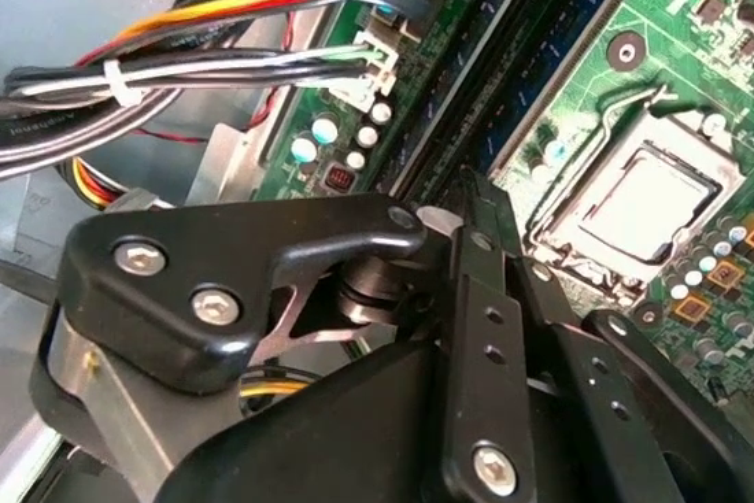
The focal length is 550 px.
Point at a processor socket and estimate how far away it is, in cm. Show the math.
Position in the image: (645, 195)
Edges: (569, 274), (699, 131)
Size in the image = √((699 - 569)² + (274 - 131)²) = 193 px
Physical size ≈ 6.6 cm
Depth = focal length · physical size / size in the image = 550 · 6.6 / 193 = 18.8 cm
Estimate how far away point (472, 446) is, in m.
0.067
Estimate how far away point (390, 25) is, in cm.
15.0
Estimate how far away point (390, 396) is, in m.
0.078
